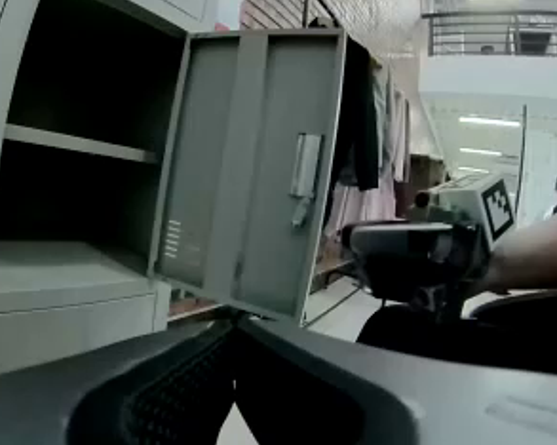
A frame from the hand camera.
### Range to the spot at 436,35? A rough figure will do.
From the look of it, the spot at 436,35 is 3.48 m from the camera.

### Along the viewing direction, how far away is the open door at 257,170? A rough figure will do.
In camera coordinates, the open door at 257,170 has a depth of 0.41 m.

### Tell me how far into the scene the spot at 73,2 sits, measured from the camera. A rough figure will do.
The spot at 73,2 has a depth from the camera of 0.28 m.

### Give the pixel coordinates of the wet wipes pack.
I can't find the wet wipes pack in this picture.

